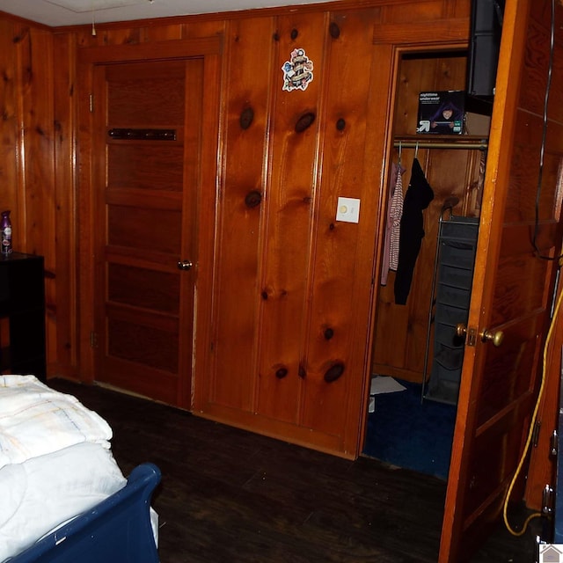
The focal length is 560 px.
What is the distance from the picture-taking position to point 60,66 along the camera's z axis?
3.52 metres

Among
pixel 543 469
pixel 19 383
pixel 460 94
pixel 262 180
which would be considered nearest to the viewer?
pixel 19 383

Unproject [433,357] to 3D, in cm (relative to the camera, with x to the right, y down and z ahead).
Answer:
(103, 52, 379)

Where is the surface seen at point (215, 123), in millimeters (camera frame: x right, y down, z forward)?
(-359, -864, 3057)

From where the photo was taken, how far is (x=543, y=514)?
226 centimetres

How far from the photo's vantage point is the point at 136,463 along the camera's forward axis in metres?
2.75

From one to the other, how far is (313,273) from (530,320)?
1.11 meters

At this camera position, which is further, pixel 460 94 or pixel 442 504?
pixel 460 94

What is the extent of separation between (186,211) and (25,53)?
55.7 inches

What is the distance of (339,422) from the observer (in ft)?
9.71

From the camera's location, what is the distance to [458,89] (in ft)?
12.4

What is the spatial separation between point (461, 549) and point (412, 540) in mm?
290

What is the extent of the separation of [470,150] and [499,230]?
2230 mm

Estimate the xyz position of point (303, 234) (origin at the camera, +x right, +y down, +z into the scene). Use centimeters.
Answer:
(12, -25, 292)

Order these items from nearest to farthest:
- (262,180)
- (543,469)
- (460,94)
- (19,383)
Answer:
(19,383), (543,469), (262,180), (460,94)

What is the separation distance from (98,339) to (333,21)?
7.90ft

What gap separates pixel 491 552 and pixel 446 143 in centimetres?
242

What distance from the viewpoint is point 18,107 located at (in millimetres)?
3422

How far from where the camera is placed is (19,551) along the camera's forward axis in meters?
1.27

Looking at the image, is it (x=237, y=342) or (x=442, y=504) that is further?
(x=237, y=342)

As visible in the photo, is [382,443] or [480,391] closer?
[480,391]

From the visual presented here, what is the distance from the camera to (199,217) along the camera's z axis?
3.19 meters

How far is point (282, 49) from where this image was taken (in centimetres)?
285
